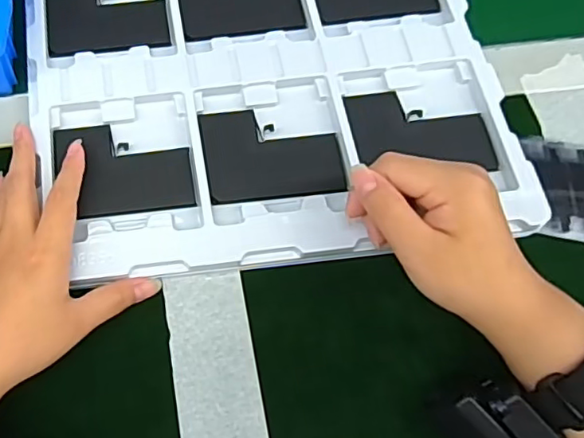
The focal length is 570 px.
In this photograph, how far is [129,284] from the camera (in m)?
0.343

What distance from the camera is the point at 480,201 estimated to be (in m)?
0.327

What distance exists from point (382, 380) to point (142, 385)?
14.6 centimetres

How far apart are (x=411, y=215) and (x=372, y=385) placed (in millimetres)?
114

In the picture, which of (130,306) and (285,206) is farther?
(285,206)

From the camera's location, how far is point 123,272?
341 mm

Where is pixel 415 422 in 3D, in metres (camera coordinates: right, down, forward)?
(0.066, 0.118, 0.371)

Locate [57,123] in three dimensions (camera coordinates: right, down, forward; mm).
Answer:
(-162, -66, 367)

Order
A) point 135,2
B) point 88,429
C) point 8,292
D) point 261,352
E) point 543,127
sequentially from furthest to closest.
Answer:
point 543,127 → point 135,2 → point 261,352 → point 88,429 → point 8,292

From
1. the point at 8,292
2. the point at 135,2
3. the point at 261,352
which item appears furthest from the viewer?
the point at 135,2

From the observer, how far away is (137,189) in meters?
0.370

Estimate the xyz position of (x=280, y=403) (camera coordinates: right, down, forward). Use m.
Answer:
(-0.011, 0.111, 0.362)

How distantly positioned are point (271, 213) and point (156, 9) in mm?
184

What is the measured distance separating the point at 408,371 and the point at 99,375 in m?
0.186

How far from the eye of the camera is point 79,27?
0.396m

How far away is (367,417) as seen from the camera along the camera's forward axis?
370mm

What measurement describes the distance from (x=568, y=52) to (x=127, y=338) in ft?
1.264

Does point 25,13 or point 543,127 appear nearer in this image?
point 25,13

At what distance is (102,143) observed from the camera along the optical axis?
370 millimetres

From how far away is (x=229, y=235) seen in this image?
14.31 inches

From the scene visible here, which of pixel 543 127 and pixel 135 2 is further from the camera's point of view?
pixel 543 127

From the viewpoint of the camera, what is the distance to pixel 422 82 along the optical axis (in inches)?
16.97

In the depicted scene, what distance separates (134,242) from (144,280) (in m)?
0.025
